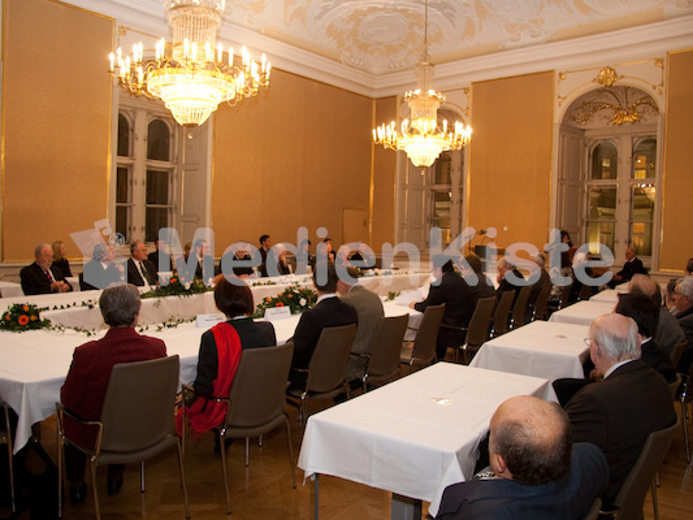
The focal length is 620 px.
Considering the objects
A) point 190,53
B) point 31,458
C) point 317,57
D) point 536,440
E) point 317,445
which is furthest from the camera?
point 317,57

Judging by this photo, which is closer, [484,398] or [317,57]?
[484,398]

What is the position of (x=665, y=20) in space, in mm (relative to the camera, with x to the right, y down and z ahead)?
(5394, -4063, 10505)

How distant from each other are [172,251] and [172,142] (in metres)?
2.05

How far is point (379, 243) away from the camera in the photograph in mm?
14500

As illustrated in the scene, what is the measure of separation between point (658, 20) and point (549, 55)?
6.24 feet

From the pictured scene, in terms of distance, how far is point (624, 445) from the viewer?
96.6 inches

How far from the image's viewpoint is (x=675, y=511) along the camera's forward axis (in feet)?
12.3

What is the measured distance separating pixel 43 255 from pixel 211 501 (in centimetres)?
461

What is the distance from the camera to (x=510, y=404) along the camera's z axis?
74.4 inches

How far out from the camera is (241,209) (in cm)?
1147

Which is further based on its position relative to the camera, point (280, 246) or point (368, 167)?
point (368, 167)

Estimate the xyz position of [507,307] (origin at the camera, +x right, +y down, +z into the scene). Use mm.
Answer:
(1863, 548, 7151)

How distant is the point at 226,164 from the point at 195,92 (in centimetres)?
502

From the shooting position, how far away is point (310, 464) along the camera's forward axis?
2.76 metres

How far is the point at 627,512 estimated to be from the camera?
7.85 ft

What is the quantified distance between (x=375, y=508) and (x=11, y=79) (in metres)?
7.61

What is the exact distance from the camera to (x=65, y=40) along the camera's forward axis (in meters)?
8.74

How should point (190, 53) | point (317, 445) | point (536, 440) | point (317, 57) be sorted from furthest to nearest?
point (317, 57)
point (190, 53)
point (317, 445)
point (536, 440)

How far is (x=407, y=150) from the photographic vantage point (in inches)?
363

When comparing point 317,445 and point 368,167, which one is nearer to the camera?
point 317,445

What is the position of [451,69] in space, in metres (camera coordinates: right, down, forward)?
(2.21, -4.01, 13.01)

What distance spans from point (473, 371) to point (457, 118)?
10519 millimetres
